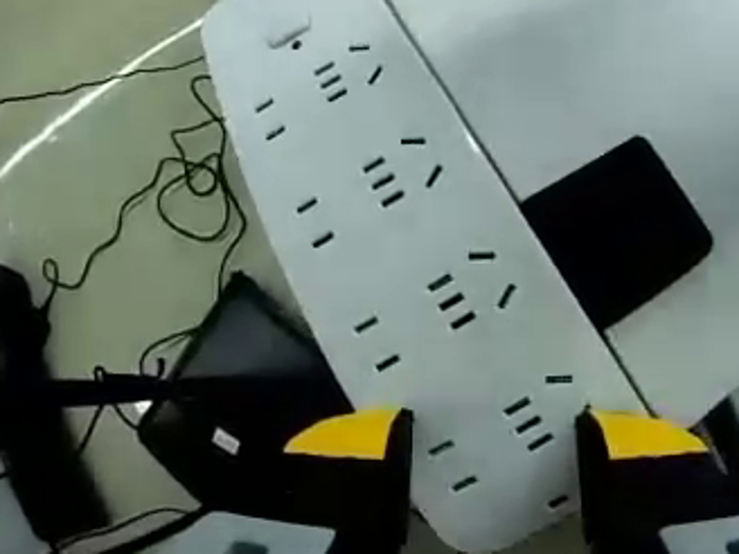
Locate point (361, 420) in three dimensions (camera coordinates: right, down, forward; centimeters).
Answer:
(-0.3, 3.2, 10.5)

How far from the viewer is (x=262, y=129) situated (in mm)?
157

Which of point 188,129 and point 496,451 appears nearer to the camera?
point 496,451

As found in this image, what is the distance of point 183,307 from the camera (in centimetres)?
97.7

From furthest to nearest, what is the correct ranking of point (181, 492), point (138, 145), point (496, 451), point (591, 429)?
point (138, 145) > point (181, 492) > point (496, 451) > point (591, 429)

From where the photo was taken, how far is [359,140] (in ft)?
0.481

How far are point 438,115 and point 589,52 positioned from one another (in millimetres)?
69

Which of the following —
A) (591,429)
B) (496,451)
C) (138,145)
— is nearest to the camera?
(591,429)

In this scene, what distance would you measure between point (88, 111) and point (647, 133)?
140.2cm

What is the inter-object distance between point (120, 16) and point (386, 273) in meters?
1.532

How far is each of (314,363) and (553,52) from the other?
0.757 metres

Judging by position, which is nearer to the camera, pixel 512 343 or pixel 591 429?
pixel 591 429

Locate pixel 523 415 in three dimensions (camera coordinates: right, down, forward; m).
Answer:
(0.041, 0.040, 0.125)

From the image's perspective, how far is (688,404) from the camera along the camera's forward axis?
12.6cm

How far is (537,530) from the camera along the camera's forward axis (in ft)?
0.393

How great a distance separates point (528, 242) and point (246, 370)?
2.652 ft

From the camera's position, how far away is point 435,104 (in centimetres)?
14.2

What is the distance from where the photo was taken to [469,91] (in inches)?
6.11

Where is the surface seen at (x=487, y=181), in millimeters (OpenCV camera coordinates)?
(35, -28, 135)

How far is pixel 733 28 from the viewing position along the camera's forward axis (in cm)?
13.9

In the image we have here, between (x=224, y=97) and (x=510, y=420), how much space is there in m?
0.146

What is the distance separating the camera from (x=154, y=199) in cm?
103.0

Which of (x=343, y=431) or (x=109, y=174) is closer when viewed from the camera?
(x=343, y=431)
